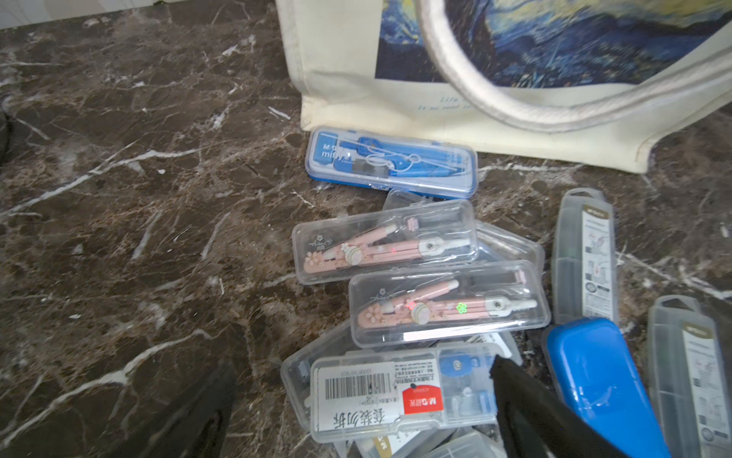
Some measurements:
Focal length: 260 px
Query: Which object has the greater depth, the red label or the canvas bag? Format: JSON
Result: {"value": "canvas bag"}
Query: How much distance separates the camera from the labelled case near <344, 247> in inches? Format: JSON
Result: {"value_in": 7.6}
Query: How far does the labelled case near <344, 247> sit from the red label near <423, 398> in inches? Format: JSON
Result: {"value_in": 4.1}
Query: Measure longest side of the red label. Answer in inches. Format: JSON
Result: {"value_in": 0.9}
